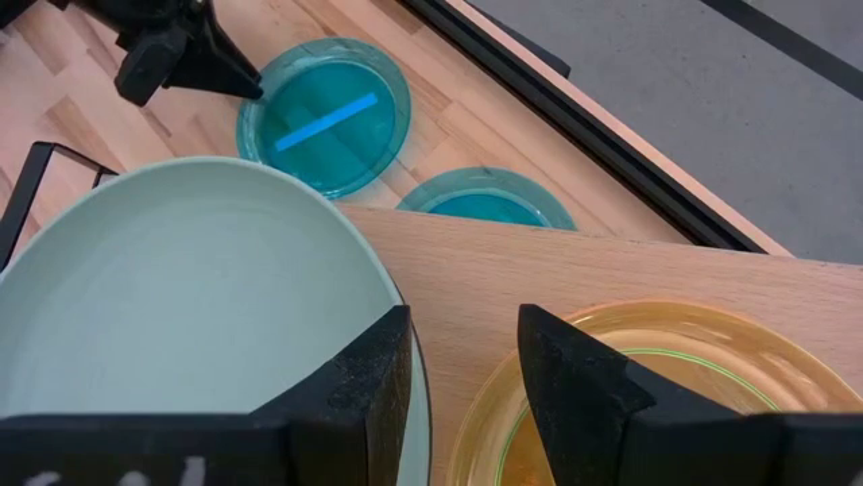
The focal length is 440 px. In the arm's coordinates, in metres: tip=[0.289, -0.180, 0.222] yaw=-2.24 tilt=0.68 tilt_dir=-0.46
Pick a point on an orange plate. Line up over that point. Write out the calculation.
Orange plate: at (712, 374)
Spot straight below the gripper: (486, 347)
Error right in the picture ≈ 0.088 m
Error up in the picture ≈ -0.011 m
Picture right, in the arm's axes = (cos(yaw), sin(yaw)) = (cos(-2.24), sin(-2.24)) = (-0.620, -0.784)
Picture up, in the arm's axes = (-sin(yaw), cos(yaw)) = (0.784, -0.620)
Move = error right · picture right + error up · picture up = 0.088 · (-0.620, -0.784) + (-0.011) · (0.784, -0.620) = (-0.063, -0.062) m
Goal = tip + move = (0.289, -0.180) + (-0.063, -0.062) = (0.226, -0.242) m
Distance to move = √((-0.063)² + (-0.062)²) = 0.088 m
Lined up already (within 0.02 m)? 0.088 ≥ 0.02, so no
